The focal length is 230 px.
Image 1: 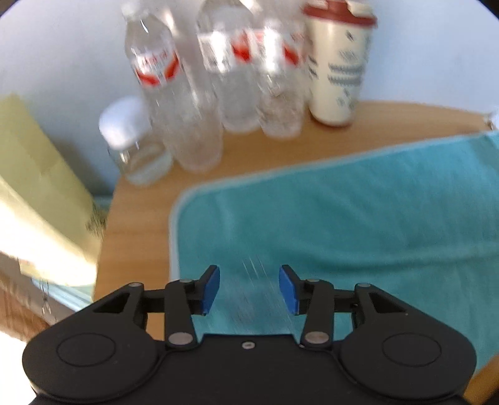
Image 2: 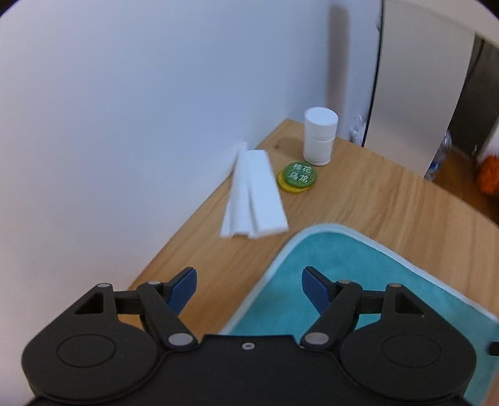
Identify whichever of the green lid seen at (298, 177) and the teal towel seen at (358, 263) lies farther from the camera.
The green lid is more distant.
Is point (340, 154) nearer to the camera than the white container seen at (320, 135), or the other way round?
The white container seen at (320, 135) is closer to the camera.
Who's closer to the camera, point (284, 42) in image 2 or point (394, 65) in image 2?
Should be point (284, 42) in image 2.
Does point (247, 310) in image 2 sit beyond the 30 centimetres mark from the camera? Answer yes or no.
no
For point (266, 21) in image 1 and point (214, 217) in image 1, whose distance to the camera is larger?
It's point (214, 217) in image 1.
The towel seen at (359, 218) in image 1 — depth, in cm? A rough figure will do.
Estimated at 23 centimetres.
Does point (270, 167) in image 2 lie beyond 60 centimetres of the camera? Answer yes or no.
no
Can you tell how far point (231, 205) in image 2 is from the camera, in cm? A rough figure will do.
Somewhere near 27 centimetres.
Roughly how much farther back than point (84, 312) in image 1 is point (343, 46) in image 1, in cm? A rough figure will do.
Point (343, 46) in image 1 is farther by 12 centimetres.
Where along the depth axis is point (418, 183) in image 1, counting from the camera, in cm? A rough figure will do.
Estimated at 24 centimetres.
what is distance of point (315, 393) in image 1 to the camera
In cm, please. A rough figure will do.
That's 4 centimetres.
